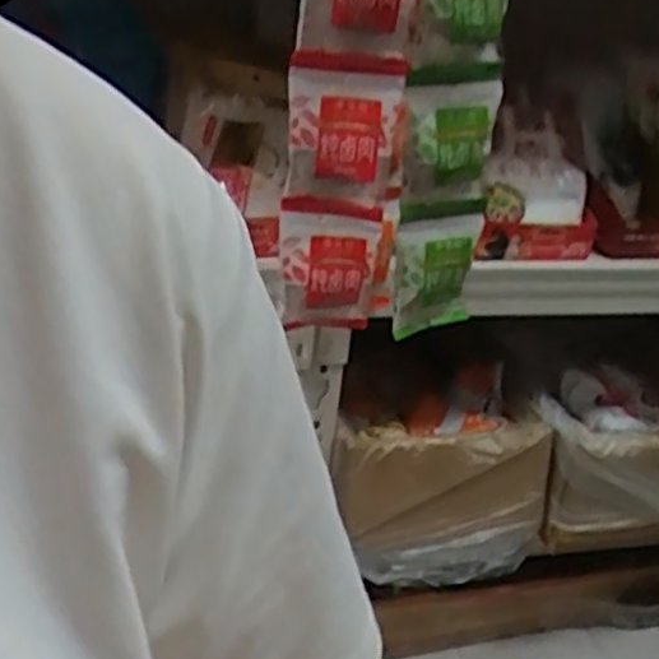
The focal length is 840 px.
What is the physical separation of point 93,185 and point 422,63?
20.83 inches

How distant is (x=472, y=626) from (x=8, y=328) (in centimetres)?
109.9

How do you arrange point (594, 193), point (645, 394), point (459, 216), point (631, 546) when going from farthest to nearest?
point (645, 394)
point (631, 546)
point (594, 193)
point (459, 216)

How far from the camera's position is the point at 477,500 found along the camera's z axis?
1.01m

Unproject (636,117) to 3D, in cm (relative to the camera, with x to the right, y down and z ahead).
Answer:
(39.0, -26.9, 105.6)

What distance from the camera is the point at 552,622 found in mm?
1219

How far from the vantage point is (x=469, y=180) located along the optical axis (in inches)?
28.64

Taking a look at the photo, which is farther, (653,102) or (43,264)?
(653,102)

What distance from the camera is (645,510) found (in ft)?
3.44

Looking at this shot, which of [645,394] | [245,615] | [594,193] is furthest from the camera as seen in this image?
[645,394]

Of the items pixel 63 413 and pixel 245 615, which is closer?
pixel 63 413

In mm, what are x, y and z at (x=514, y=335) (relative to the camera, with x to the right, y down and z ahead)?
(273, 9, 1241)

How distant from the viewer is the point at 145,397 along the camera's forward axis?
0.18 metres

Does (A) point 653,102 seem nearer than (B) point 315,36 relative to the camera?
No

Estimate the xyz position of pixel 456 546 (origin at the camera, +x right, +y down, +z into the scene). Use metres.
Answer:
(0.156, 0.265, 1.036)

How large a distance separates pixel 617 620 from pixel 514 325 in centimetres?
45.3

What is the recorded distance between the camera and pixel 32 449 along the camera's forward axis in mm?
173

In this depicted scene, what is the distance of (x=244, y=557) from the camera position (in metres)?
0.24

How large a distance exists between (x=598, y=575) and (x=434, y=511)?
297 millimetres

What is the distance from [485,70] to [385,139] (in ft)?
0.32

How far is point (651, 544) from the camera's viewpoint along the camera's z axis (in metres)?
1.13

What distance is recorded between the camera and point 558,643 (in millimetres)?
1207

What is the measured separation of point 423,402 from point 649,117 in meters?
0.46
